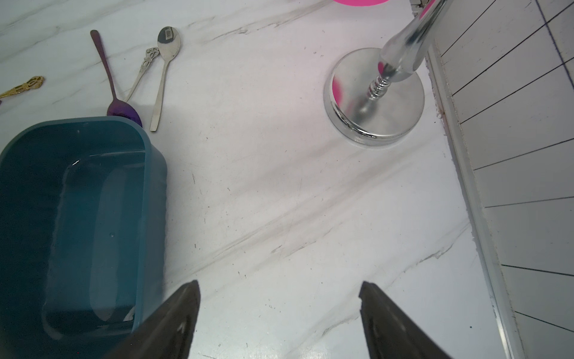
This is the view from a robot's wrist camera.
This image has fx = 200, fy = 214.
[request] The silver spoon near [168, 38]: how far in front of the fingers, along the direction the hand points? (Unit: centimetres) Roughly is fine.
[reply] 32 centimetres
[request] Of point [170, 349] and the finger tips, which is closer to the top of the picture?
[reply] the finger tips
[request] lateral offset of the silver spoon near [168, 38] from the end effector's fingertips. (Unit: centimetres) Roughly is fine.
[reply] left by 18 centimetres
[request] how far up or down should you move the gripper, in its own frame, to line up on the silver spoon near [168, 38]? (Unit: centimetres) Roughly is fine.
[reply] up by 13 centimetres
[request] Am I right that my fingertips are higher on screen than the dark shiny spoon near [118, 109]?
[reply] no
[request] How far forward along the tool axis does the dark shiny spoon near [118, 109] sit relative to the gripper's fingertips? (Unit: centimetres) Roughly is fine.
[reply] 23 centimetres
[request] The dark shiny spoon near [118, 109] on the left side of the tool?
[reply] yes
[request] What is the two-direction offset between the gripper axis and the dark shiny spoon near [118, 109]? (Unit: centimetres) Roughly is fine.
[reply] left by 23 centimetres, up by 4 centimetres
